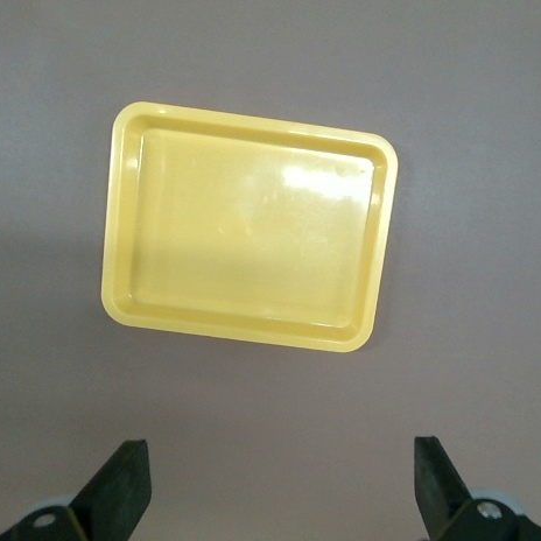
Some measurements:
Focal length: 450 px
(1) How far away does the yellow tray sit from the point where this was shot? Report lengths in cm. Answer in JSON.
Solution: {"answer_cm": 55.8}
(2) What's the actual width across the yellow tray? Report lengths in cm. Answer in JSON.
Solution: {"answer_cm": 33.0}
